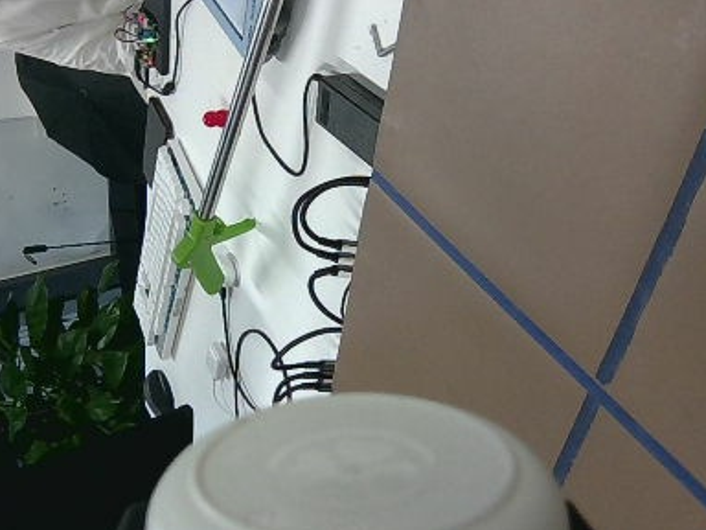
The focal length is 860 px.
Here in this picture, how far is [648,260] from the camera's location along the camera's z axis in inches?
17.62

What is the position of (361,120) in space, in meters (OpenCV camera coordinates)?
(0.007, -0.124, 0.732)

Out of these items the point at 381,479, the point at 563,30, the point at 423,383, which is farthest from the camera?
the point at 423,383

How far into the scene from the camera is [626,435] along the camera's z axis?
1.605ft

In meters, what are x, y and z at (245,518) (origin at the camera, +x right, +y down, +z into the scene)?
(-0.014, 0.033, 0.113)

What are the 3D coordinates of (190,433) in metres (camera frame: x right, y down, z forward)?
(-0.190, 0.196, 0.993)

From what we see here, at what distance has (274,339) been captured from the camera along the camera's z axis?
106.4 centimetres

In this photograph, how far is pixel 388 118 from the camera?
2.001 feet

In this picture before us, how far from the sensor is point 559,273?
1.648 feet

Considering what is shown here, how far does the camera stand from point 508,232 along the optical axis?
1.743 ft

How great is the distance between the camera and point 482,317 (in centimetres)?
57.5

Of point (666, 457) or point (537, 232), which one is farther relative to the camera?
point (537, 232)

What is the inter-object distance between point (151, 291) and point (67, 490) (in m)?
0.50

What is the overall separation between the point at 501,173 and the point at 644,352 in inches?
5.26

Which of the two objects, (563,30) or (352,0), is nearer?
(563,30)

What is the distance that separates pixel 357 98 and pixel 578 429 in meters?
0.35

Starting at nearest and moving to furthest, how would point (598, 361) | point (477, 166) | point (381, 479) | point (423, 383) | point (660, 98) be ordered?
point (381, 479) < point (660, 98) < point (598, 361) < point (477, 166) < point (423, 383)

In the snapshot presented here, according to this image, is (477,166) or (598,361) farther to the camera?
(477,166)

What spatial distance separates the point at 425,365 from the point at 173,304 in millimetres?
766

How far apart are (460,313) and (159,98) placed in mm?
784

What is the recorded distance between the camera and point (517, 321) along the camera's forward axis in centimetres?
54.6

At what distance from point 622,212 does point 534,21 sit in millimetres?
114

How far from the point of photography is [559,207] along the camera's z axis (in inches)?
19.27
